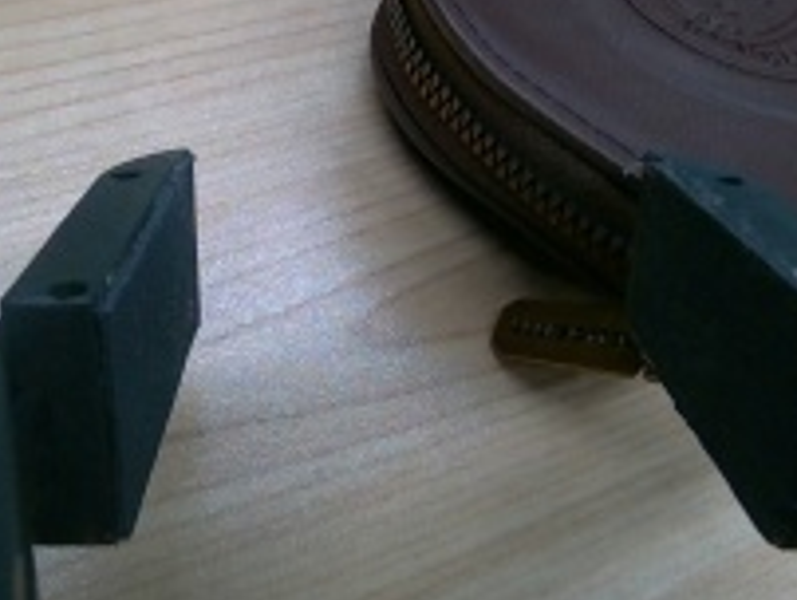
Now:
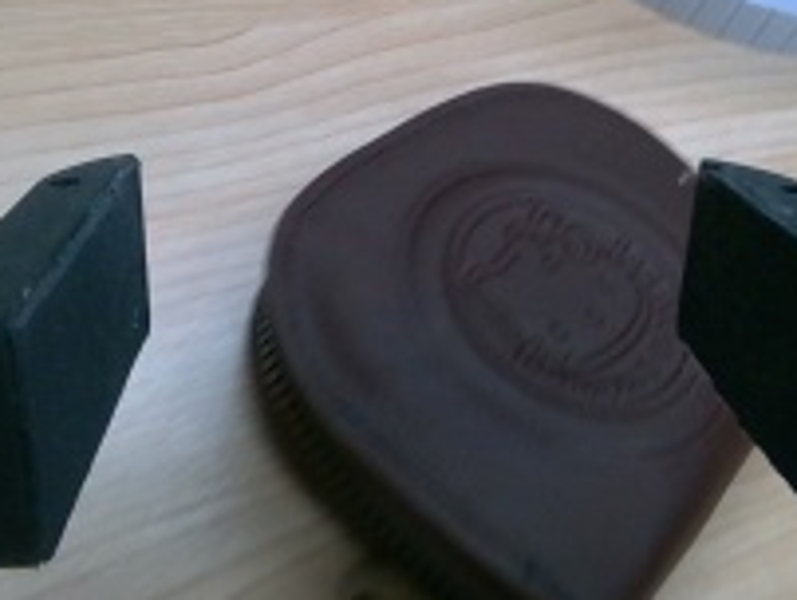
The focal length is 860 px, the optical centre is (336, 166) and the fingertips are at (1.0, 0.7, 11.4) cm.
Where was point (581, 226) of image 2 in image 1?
out of view
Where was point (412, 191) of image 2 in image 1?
out of view
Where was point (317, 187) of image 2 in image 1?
out of view
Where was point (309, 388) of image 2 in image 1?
[469, 47]
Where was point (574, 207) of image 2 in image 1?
out of view
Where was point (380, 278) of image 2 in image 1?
out of view
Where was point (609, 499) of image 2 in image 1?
out of view
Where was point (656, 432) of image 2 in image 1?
out of view
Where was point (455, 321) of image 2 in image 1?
out of view
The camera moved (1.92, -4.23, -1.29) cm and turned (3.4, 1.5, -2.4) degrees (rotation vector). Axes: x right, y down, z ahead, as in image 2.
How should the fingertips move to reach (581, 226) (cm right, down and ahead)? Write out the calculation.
In image 1: out of view, so can't triangulate
Estimated depth ≈ 16.5 cm
Right of the camera = (x − centre x) × depth / focal length = (581 − 336) × 16.5 / 860 = 4.7 cm
Down from the camera = (y − centre y) × depth / focal length = (226 − 166) × 16.5 / 860 = 1.2 cm
Offset = (right, down, depth) − fingertips = (4.7, 1.2, 16.5) − (1.0, 0.7, 11.4) = (3.7, 0.5, 5.1) cm
Would the fingertips close on that exact spot? no
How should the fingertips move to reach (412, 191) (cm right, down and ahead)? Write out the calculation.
In image 1: out of view, so can't triangulate
Estimated depth ≈ 16.0 cm
Right of the camera = (x − centre x) × depth / focal length = (412 − 336) × 16.0 / 860 = 1.4 cm
Down from the camera = (y − centre y) × depth / focal length = (191 − 166) × 16.0 / 860 = 0.5 cm
Offset = (right, down, depth) − fingertips = (1.4, 0.5, 16.0) − (1.0, 0.7, 11.4) = (0.4, -0.2, 4.6) cm
Would the fingertips close on that exact spot? no
